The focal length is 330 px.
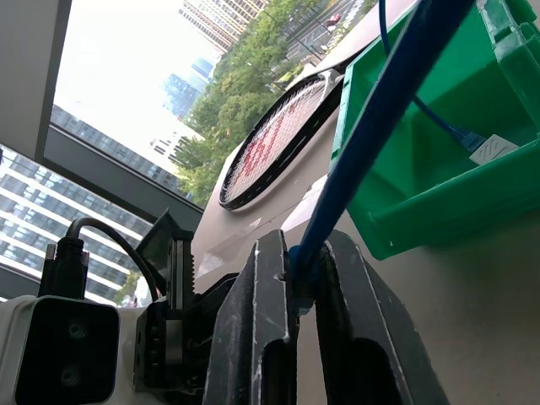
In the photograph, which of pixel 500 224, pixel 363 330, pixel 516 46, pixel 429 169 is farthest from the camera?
pixel 429 169

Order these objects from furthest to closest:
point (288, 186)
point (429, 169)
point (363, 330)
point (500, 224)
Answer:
point (288, 186) > point (429, 169) > point (500, 224) > point (363, 330)

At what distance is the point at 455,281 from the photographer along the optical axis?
186 millimetres

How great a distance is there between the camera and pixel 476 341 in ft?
0.540

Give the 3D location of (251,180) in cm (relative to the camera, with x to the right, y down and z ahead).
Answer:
(-2.6, -4.0, 60.9)

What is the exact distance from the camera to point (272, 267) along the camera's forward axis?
75mm

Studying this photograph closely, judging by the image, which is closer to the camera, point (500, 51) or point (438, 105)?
point (500, 51)

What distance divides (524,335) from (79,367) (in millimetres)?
194

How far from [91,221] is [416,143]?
241 millimetres

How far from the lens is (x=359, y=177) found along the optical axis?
61mm

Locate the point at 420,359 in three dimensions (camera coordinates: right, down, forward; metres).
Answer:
(0.028, 0.028, 0.059)

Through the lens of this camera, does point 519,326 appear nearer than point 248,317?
No

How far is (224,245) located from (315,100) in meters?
0.283

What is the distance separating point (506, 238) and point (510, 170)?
0.136ft

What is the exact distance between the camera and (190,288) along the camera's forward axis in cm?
18.4

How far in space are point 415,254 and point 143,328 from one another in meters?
0.170

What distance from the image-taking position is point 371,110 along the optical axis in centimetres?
5.5

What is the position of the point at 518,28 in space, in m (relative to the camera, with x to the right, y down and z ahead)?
(0.113, -0.078, 0.147)

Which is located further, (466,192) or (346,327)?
(466,192)

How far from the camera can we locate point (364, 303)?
0.214ft

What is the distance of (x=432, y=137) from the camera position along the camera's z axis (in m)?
0.260

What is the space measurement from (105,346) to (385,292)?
12.9 centimetres

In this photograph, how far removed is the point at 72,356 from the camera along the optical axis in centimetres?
13.4
